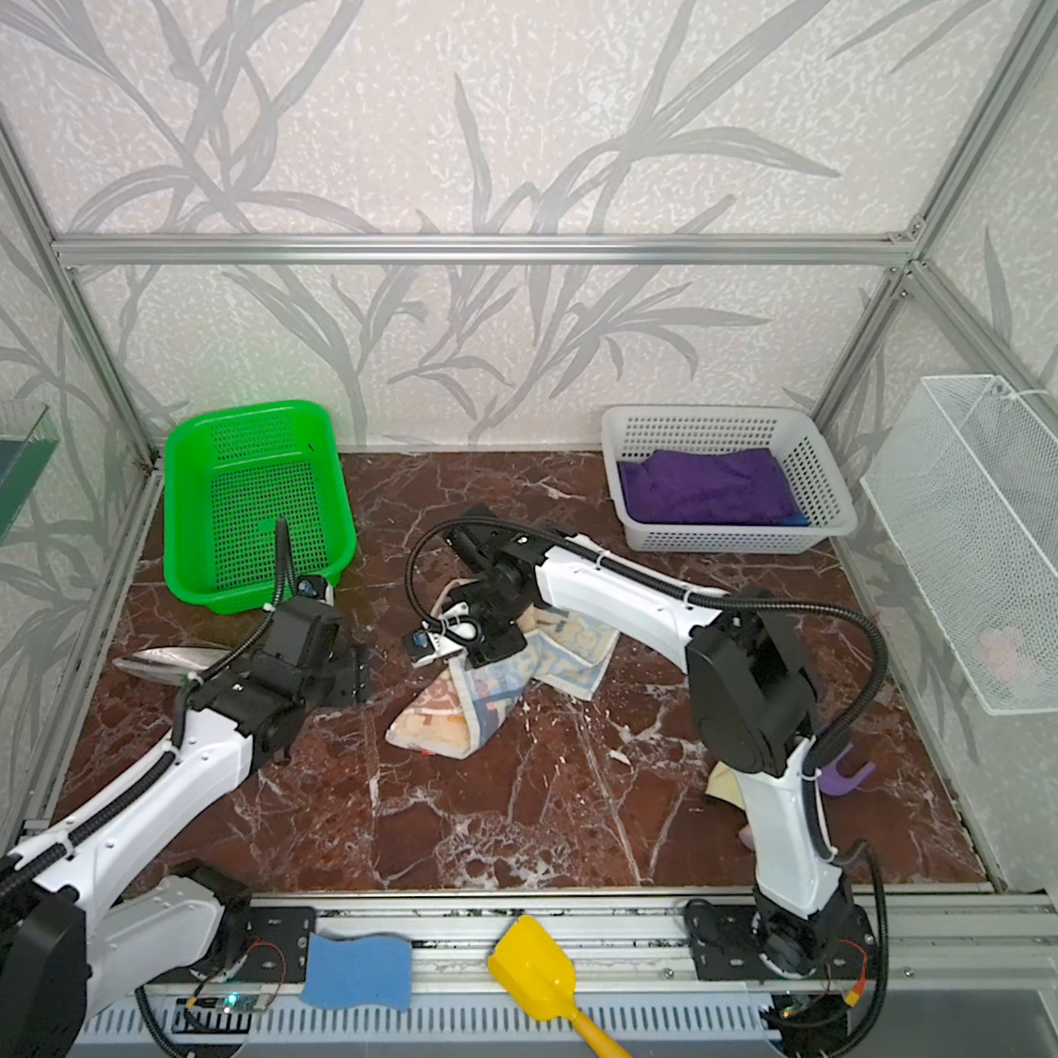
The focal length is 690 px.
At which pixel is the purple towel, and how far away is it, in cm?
(742, 484), 115.2 cm
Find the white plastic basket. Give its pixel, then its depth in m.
(789, 432), 1.171 m
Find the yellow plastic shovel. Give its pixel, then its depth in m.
(531, 967), 0.729 m
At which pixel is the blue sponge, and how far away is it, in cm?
(343, 968), 71.3 cm
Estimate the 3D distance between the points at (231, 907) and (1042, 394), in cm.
101.9
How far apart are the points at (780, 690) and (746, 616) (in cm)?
6.3
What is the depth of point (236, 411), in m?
1.196
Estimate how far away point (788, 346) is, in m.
1.127
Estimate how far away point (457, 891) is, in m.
0.797
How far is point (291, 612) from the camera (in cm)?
65.6
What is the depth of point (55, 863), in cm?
43.5
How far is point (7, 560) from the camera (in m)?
0.911
